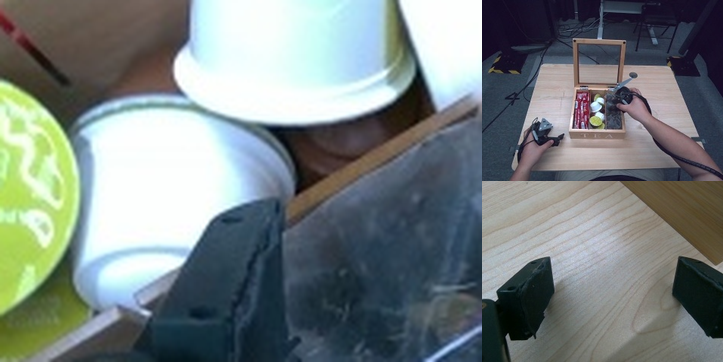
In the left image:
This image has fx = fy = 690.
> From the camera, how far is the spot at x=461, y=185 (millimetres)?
110 millimetres
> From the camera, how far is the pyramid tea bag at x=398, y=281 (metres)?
0.111 metres
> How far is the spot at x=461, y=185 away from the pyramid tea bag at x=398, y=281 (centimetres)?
1.9 centimetres
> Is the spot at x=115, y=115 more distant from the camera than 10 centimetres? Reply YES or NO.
YES
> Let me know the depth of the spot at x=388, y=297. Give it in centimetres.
11.1 centimetres
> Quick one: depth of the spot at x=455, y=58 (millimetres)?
127 millimetres
